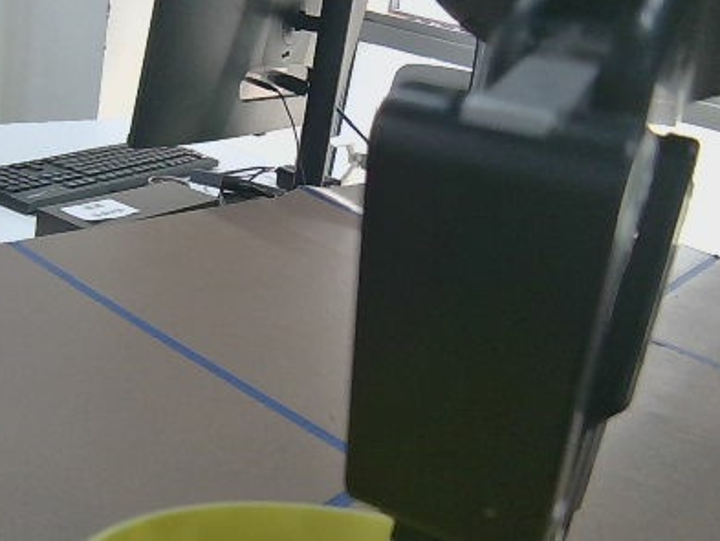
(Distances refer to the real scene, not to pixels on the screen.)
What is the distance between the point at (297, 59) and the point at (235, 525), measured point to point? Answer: Approx. 1069 millimetres
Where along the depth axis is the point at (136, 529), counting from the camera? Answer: Approx. 126 millimetres
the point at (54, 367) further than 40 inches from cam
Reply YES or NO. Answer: NO
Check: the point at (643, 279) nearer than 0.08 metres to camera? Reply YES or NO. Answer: NO
